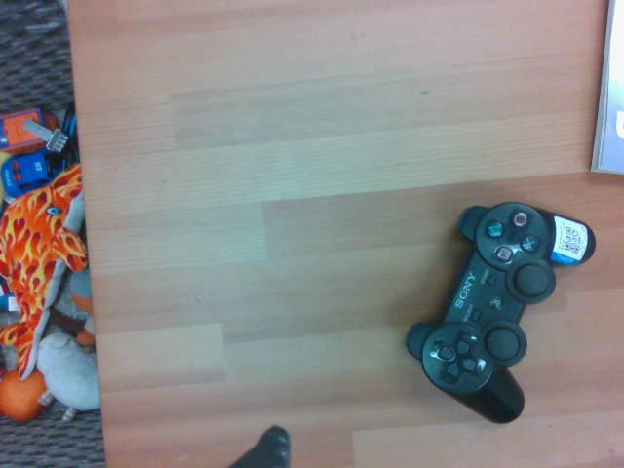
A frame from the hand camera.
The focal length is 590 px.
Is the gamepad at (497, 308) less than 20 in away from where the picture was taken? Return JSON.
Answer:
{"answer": true}
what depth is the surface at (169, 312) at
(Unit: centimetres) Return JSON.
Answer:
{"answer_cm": 43.2}
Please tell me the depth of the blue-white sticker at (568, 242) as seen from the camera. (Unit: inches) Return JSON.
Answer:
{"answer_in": 15.2}
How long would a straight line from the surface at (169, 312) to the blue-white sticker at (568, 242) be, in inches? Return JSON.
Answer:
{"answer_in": 11.0}
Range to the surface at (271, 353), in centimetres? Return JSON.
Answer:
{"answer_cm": 42.9}
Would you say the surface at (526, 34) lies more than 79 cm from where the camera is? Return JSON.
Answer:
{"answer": false}
